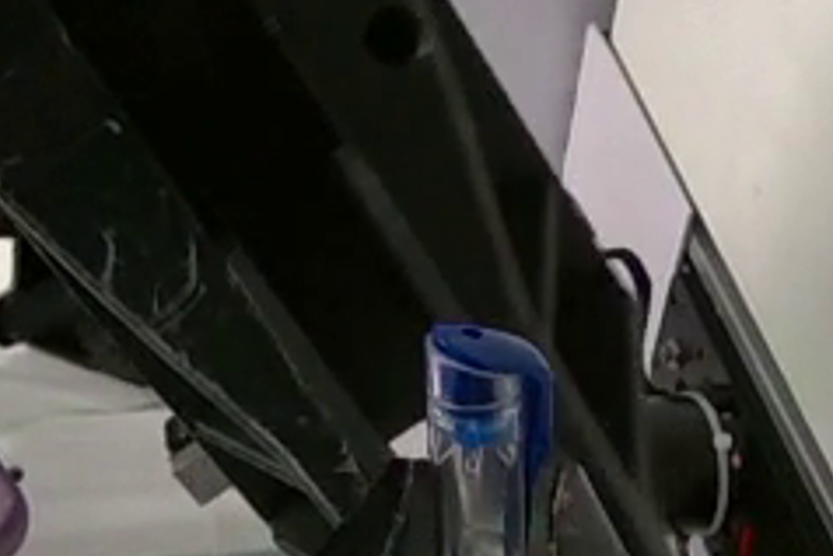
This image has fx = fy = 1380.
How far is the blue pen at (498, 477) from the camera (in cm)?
14.5
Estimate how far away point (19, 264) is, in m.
0.34
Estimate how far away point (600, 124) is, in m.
0.79
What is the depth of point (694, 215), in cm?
66.7
